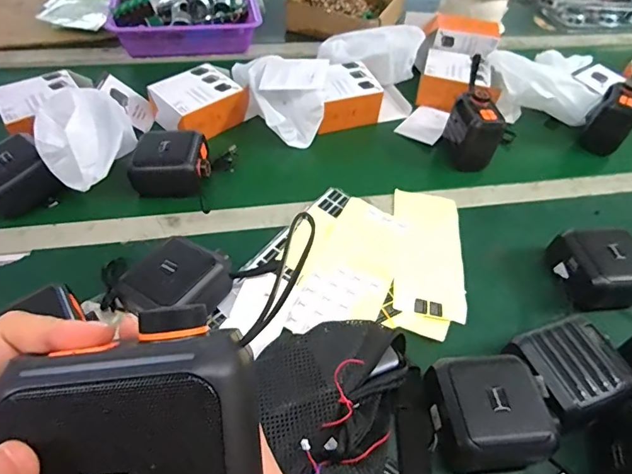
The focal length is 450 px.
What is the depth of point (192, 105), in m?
0.676
